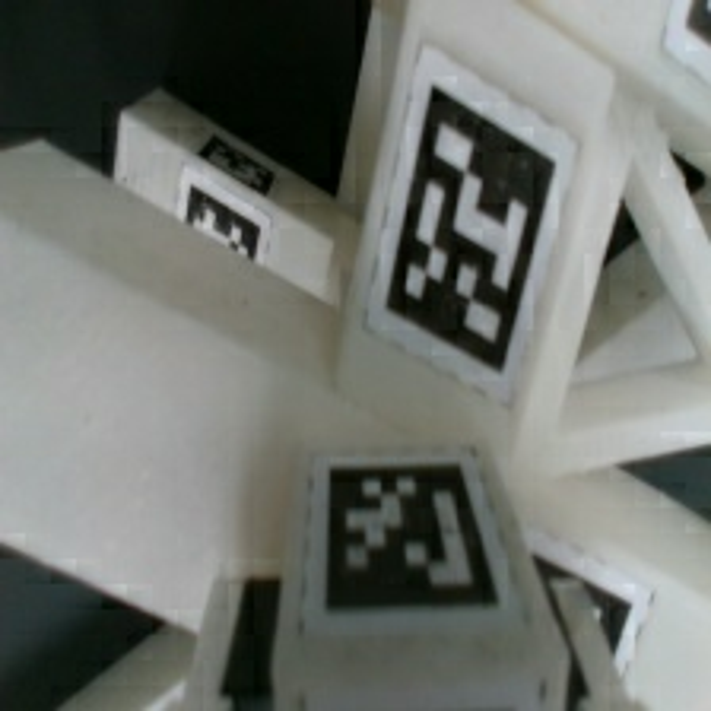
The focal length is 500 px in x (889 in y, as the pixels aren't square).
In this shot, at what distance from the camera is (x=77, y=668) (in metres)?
0.193

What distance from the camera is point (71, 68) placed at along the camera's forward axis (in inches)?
6.37

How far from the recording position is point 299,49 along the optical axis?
0.164 meters

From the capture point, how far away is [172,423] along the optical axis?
3.37 inches

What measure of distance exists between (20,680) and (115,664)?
48mm

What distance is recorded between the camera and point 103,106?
0.164 meters

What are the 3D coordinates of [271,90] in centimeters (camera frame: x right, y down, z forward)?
(-3.0, -4.8, 16.6)

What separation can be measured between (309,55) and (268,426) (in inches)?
3.96

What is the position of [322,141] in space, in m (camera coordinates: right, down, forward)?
(-0.013, -0.040, 0.170)

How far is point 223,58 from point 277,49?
0.018 metres

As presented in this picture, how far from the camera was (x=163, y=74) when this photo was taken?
0.536ft

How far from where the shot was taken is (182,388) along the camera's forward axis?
0.278 feet

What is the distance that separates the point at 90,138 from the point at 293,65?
6.8 cm

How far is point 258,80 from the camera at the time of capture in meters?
0.165

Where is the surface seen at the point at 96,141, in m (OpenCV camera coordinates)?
(-0.087, -0.039, 0.166)

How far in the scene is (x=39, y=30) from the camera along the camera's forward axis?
159 millimetres

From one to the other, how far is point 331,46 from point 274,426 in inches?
4.00

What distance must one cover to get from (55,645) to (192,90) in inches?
5.11
